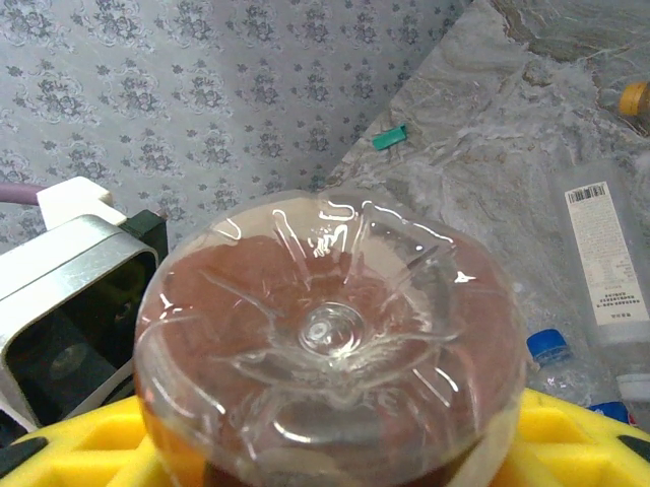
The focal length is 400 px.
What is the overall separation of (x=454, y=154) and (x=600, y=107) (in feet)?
0.543

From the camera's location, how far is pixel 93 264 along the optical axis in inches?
3.82

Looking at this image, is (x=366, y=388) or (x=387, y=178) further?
(x=387, y=178)

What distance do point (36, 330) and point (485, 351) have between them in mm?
99

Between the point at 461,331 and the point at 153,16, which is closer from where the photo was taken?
the point at 461,331

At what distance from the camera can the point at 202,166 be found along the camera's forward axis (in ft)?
1.975

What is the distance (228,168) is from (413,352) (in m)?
0.601

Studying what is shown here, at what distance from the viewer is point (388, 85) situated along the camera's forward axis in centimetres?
68.4

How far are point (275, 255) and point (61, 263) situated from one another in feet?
0.185

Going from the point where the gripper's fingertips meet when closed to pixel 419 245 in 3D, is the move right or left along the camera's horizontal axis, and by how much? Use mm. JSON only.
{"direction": "right", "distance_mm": 18}

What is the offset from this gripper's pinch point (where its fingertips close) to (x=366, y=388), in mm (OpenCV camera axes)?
(5, -14, -35)

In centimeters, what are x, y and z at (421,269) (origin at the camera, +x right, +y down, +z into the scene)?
(1.9, 0.5, 7.8)

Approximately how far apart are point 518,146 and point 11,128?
1.979 feet

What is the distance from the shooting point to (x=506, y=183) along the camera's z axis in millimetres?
466

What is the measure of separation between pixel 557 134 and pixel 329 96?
34.1cm

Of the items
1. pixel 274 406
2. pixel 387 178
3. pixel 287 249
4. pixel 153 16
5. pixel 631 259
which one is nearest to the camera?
pixel 274 406

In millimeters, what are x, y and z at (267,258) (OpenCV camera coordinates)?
(-11, 3, 77)

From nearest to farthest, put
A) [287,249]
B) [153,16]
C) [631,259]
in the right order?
[287,249]
[631,259]
[153,16]

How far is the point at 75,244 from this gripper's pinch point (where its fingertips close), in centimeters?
7.4

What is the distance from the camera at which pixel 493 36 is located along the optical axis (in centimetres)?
56.8

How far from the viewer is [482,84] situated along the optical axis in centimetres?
54.6

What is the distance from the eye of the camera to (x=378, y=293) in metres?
0.074

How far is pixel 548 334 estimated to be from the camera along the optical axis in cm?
34.5

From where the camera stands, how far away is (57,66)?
454 millimetres

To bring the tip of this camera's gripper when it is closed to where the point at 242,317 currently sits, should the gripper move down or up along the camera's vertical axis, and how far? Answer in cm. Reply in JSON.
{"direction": "up", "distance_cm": 2.3}

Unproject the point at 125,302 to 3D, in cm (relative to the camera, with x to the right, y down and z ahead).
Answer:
(-6.1, 1.8, 12.1)

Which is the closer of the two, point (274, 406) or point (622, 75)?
point (274, 406)
